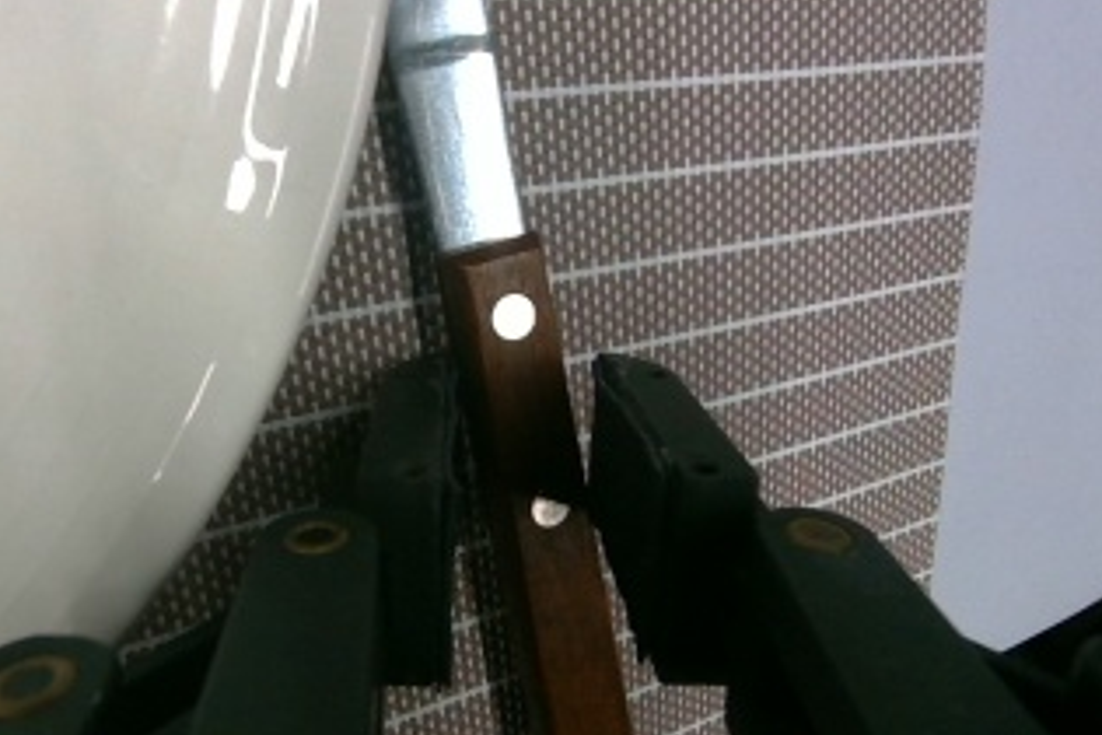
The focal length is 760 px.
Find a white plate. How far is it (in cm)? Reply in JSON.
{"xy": [40, 138], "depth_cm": 5.6}
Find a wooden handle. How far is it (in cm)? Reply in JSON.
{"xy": [505, 334], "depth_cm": 8.5}
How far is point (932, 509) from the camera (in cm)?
15.5
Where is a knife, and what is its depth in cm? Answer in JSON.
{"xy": [439, 43], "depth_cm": 7.9}
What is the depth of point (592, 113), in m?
0.11
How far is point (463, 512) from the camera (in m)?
0.10
